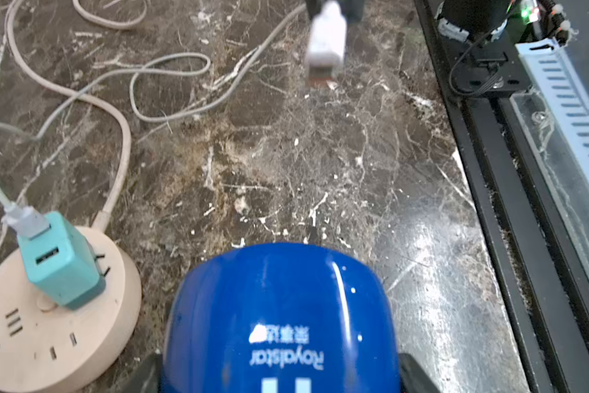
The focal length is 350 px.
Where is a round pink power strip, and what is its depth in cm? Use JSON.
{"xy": [43, 349], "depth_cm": 21.7}
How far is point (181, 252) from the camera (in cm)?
27.6
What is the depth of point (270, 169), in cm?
31.3
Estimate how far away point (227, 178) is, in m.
0.31
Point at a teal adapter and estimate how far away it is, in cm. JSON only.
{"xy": [57, 253], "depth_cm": 20.0}
